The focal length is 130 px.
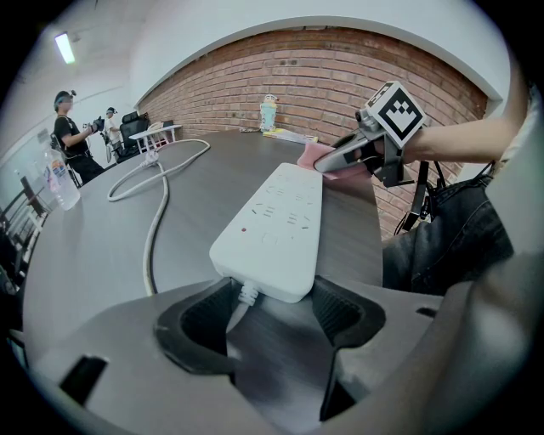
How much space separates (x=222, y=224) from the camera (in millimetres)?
153

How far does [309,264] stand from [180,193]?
0.736ft

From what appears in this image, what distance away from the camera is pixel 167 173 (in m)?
0.234

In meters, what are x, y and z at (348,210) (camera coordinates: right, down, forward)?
(0.130, -0.009, 0.202)

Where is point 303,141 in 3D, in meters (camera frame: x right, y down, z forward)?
(0.147, -0.359, 0.562)

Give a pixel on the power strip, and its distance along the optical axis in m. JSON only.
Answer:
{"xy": [276, 223], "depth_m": 0.111}

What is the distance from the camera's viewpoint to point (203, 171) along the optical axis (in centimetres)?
25.8

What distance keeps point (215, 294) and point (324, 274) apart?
104mm

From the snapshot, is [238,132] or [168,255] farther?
[238,132]

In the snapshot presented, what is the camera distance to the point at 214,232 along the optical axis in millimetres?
143

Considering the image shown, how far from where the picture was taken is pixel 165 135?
1247 mm

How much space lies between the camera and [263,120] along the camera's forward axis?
0.645 metres

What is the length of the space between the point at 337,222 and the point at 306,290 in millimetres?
131

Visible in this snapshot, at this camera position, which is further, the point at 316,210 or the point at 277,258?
the point at 316,210

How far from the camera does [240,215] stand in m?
0.111

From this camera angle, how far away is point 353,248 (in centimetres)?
14.5

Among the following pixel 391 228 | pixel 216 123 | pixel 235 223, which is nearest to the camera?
pixel 235 223

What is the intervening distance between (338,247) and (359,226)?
0.216 ft
